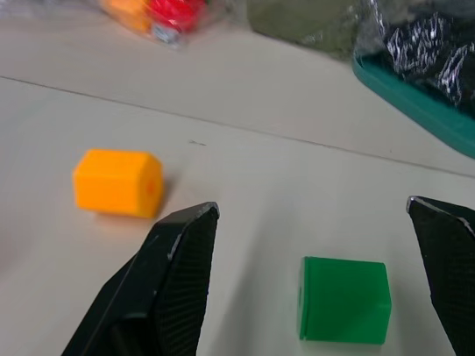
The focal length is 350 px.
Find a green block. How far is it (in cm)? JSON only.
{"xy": [343, 299], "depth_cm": 12.3}
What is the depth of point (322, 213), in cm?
18.5
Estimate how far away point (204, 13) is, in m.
0.36
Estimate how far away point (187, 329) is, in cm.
7.2
